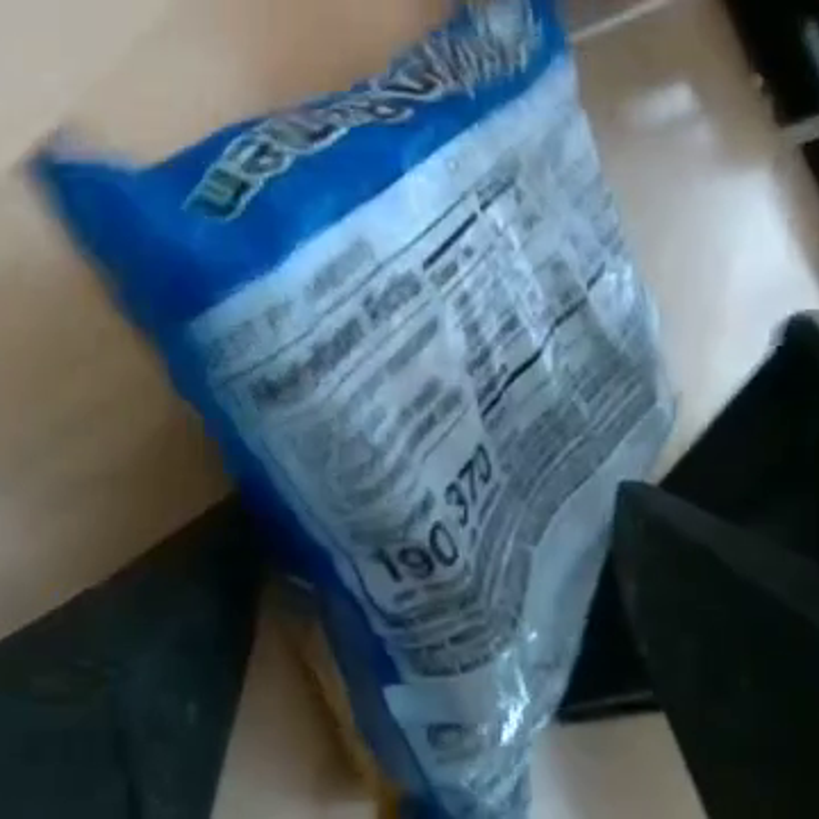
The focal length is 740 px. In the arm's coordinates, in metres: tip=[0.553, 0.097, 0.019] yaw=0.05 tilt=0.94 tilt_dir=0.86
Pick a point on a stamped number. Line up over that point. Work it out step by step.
Stamped number: at (444, 542)
Spot straight below the gripper: (321, 543)
Offset right in the image ≈ -0.008 m, after correcting for the viewing angle (in raw pixels, the point is right of the landing spot)
Offset up in the image ≈ -0.002 m
Image right, in the arm's axes = (cos(yaw), sin(yaw)) = (cos(0.05), sin(0.05)) = (0.999, 0.050)
Image up, in the arm's axes = (-sin(yaw), cos(yaw)) = (-0.050, 0.999)
Move = offset right × image right + offset up × image up = -0.008 × (0.999, 0.050) + (-0.002) × (-0.050, 0.999) = (-0.008, -0.002) m
New position = tip + move = (0.553, 0.097) + (-0.008, -0.002) = (0.545, 0.095) m
Length of the move = √((-0.008)² + (-0.002)²) = 0.008 m
Lined up already (within 0.02 m)? 0.008 < 0.02, so yes
